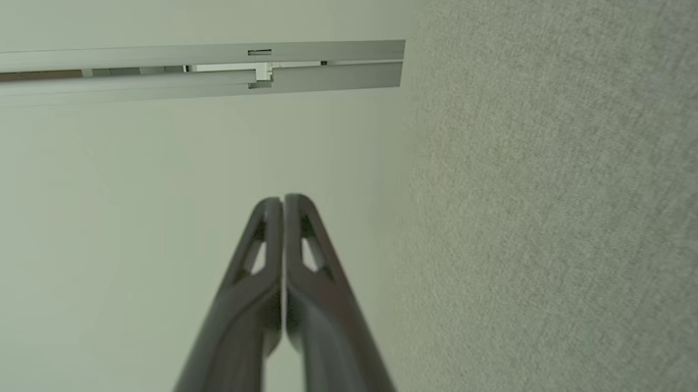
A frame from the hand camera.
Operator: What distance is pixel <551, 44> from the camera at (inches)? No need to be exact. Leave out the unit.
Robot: 8
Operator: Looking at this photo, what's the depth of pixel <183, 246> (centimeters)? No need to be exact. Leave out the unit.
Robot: 85
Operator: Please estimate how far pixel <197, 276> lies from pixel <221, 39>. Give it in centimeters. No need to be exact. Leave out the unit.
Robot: 46
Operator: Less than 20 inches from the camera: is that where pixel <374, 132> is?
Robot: nope
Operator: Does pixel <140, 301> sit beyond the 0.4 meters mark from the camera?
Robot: yep
